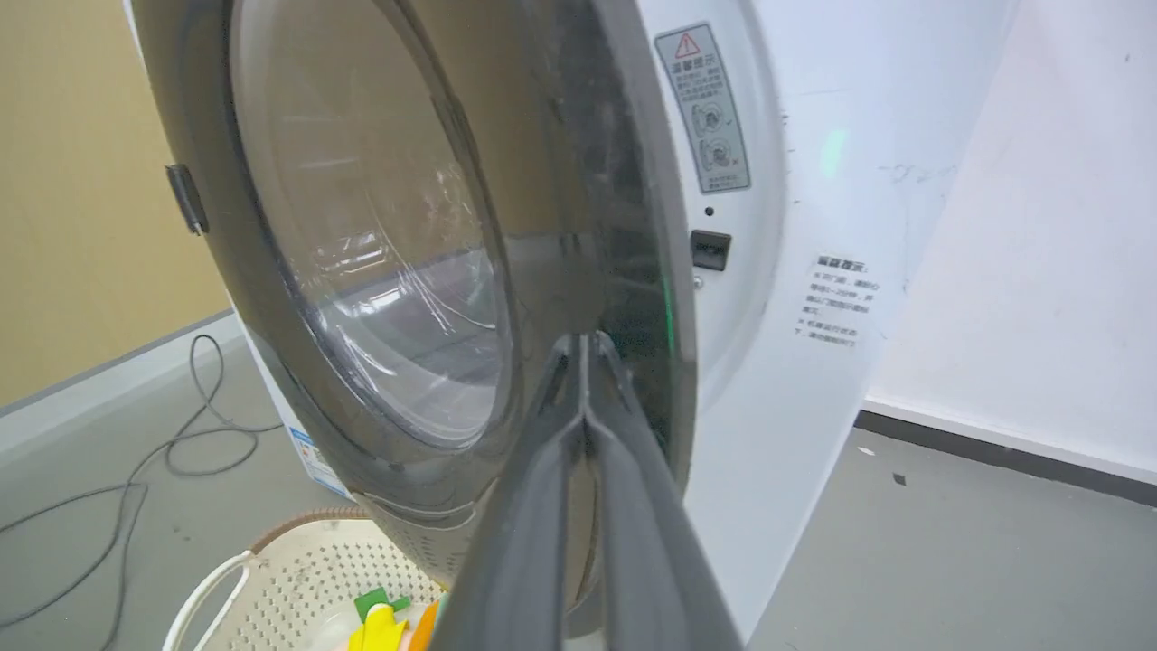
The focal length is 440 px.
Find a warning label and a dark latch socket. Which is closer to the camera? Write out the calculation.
Warning label: at (702, 108), depth ~ 22.4 cm
Dark latch socket: at (711, 250), depth ~ 25.7 cm
Depths: 22.4 < 25.7
Closer: warning label
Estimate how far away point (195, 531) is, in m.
0.622
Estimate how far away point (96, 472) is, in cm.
70.3
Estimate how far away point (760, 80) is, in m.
0.204
